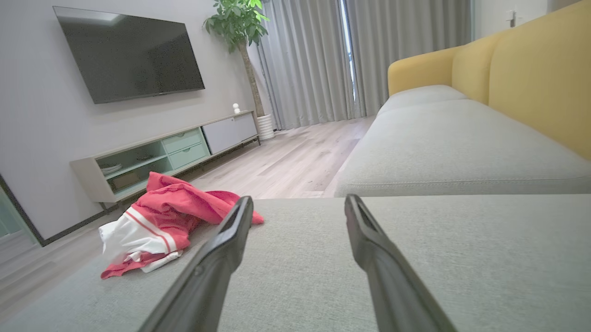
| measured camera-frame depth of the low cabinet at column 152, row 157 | 2047 millimeters |
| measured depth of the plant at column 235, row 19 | 2782 millimeters |
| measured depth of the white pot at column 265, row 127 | 3395 millimeters |
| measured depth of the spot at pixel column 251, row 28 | 2886 millimeters |
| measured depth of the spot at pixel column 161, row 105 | 2308 millimeters |
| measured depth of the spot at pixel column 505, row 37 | 1019 millimeters |
